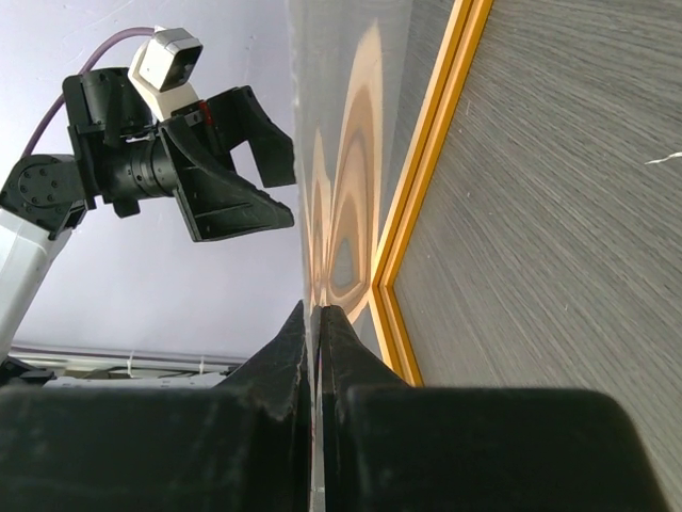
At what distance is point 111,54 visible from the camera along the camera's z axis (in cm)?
57.2

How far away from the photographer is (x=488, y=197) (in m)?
0.298

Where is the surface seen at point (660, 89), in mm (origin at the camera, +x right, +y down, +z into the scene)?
(124, -65, 182)

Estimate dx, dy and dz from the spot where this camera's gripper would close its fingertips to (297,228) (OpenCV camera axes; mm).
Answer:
(-63, -61, 594)

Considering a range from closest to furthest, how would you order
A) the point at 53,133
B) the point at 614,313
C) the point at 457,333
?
the point at 614,313 < the point at 457,333 < the point at 53,133

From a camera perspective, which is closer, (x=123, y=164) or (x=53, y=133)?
(x=123, y=164)

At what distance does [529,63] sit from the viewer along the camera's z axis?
0.883 ft

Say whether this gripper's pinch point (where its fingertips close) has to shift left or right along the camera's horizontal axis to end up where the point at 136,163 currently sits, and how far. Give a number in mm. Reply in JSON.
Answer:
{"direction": "left", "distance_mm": 174}

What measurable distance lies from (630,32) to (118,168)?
38.3 centimetres

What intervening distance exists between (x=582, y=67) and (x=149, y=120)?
350 millimetres

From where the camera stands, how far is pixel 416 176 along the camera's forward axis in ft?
1.312

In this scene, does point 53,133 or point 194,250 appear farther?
point 194,250

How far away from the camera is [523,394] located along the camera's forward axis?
0.034 meters

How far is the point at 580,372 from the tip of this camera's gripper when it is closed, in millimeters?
130

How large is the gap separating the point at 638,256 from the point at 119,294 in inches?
31.32

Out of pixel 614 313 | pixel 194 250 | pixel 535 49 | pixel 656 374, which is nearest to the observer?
pixel 656 374

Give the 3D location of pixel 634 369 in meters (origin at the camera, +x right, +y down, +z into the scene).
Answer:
(0.112, 0.044, 0.178)

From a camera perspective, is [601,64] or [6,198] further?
[6,198]

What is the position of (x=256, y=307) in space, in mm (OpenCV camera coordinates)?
(-157, 95, 844)

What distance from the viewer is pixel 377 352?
0.468m

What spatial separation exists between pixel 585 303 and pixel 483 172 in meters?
0.128

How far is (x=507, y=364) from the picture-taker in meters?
0.258

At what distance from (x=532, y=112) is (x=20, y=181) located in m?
0.417

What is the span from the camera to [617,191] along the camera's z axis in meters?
0.197

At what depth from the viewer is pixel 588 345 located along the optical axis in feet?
0.661

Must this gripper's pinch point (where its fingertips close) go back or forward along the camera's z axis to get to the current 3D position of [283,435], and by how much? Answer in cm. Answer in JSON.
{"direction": "back", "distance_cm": 10.5}

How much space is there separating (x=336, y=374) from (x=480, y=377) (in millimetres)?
222
